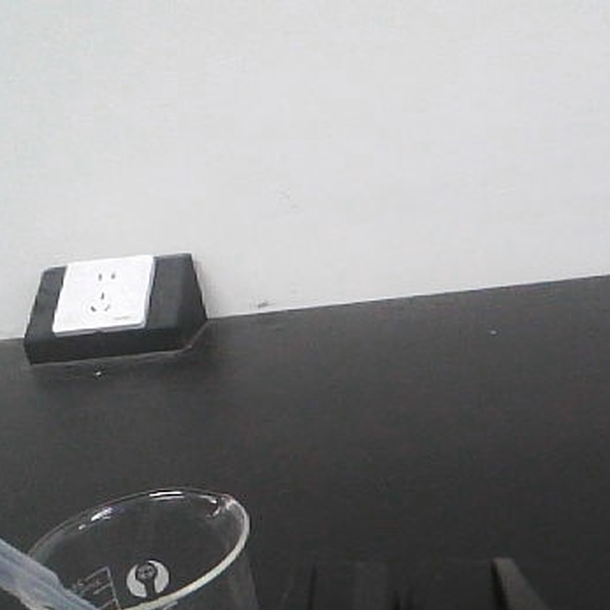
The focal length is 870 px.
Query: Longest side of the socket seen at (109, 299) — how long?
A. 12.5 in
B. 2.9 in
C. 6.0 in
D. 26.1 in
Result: C.
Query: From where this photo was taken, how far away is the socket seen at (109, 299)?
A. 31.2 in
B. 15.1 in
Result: A.
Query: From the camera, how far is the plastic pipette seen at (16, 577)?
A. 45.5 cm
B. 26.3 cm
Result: B.
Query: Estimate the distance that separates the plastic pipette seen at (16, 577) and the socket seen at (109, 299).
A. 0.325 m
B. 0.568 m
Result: B.
